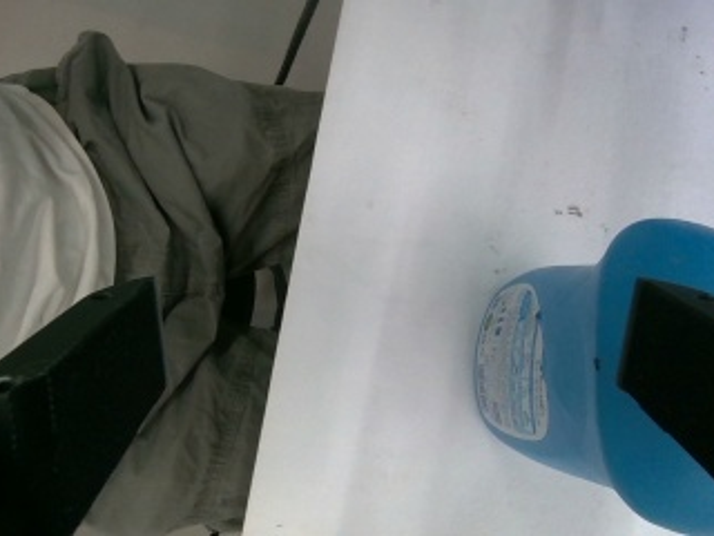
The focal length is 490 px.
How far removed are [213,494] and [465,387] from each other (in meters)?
0.229

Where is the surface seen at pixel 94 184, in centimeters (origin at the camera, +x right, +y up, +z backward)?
(-21.4, 6.8, -38.9)

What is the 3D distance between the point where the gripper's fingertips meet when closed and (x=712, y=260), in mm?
101

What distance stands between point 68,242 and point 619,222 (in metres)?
0.384

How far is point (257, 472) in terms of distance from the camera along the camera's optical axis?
27.2 centimetres

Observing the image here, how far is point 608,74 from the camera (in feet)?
1.023

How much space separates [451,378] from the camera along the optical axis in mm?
280

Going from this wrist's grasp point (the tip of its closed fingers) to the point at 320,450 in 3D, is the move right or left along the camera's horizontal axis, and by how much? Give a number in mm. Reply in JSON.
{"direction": "left", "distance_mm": 27}

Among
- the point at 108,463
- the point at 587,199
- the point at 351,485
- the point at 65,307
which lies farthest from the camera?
the point at 65,307

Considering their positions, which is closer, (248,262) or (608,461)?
(608,461)

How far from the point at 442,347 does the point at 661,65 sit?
22.9cm

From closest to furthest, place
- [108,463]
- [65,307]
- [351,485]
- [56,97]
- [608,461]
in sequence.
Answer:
[108,463]
[608,461]
[351,485]
[65,307]
[56,97]

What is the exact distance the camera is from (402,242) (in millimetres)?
296

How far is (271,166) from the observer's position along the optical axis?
0.412 m

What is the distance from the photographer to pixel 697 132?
303 mm

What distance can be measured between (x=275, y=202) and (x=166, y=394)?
18.4cm

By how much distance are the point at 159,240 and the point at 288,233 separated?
0.370 feet

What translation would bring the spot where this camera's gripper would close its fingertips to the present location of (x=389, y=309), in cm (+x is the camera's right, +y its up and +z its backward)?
(1.3, -1.8, -17.7)

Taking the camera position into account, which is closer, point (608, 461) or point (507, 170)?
point (608, 461)

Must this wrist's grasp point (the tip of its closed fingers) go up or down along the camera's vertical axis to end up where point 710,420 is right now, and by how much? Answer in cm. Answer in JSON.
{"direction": "down", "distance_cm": 1.8}

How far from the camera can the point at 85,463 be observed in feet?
0.220

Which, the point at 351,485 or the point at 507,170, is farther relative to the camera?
the point at 507,170

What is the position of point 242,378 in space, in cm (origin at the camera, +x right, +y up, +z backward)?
(-9.9, -9.5, -41.5)

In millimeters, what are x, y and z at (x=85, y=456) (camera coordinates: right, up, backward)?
(-38, -27, -67)

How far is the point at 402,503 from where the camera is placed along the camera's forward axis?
267mm

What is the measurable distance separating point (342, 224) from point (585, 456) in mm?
190

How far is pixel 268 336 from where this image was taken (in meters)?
0.440
